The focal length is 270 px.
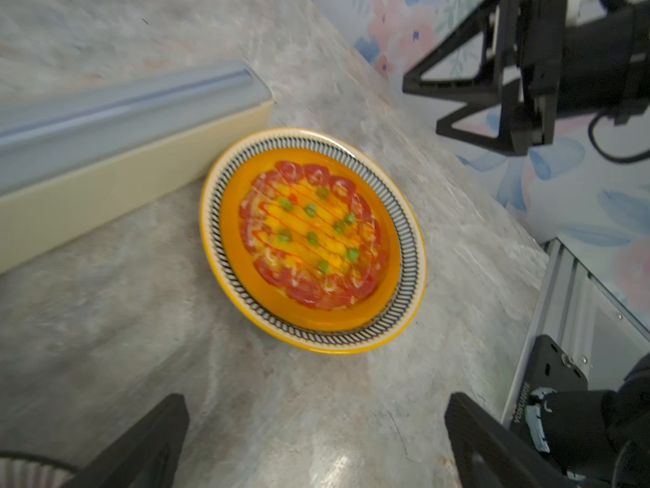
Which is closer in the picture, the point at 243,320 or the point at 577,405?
the point at 243,320

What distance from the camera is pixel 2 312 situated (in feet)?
0.507

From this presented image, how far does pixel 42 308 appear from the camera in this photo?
0.163 m

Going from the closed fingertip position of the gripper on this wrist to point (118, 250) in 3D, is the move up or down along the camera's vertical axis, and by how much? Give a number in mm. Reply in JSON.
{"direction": "up", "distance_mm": 47}

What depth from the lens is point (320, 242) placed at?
246 mm

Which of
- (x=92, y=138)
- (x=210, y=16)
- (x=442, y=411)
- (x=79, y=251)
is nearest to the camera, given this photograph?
(x=92, y=138)

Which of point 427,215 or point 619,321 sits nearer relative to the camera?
point 427,215

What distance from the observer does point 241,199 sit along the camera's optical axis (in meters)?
0.227

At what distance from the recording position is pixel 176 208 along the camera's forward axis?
22.7cm

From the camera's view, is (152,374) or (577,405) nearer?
(152,374)

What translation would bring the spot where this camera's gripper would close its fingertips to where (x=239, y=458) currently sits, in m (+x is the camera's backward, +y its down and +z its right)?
(-0.074, 0.074, -0.052)

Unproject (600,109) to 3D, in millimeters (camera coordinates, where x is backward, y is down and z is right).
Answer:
(-196, -88, 192)

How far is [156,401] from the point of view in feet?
0.540

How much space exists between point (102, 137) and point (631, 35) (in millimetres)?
329

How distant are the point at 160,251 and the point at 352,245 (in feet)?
0.528

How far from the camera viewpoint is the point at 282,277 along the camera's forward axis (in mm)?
212

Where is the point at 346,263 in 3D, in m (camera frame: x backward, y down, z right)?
(-0.247, 0.017, 0.019)

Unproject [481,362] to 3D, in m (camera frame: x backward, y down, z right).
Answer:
(-0.287, 0.115, 0.163)

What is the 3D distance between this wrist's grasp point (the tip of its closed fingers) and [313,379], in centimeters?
12.3

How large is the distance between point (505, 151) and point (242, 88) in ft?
0.842

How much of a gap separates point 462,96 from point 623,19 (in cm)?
9.4

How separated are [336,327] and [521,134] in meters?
0.217

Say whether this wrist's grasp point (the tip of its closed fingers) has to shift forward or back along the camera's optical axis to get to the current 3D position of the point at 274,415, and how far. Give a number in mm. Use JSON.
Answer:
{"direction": "forward", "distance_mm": 92}

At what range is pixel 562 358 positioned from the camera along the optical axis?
1.057ft

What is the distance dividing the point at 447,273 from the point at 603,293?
0.332m

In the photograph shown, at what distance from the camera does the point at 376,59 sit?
52.5cm

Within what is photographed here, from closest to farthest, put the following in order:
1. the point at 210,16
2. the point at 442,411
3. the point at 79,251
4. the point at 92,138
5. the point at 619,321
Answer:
the point at 92,138 < the point at 79,251 < the point at 442,411 < the point at 210,16 < the point at 619,321
